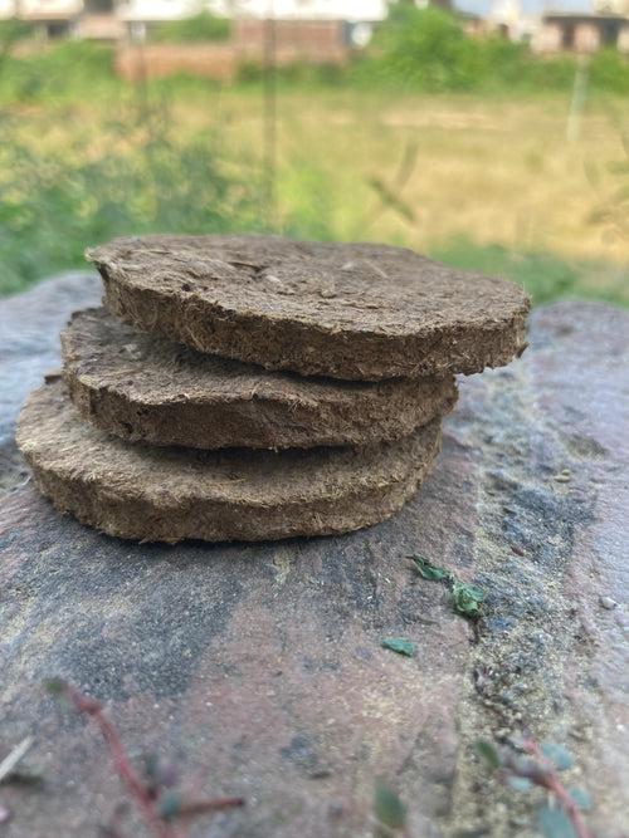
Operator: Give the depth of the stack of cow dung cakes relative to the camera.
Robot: Somewhere near 0.368 metres.
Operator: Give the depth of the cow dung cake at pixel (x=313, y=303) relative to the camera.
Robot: Somewhere near 0.385 metres.
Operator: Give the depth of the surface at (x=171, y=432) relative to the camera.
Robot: Somewhere near 0.373 metres.
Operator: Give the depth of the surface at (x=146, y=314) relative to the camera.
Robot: Somewhere near 0.384 metres.
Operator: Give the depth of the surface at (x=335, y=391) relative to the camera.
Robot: Somewhere near 0.371 metres.
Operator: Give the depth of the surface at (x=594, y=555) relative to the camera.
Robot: Somewhere near 0.392 metres.
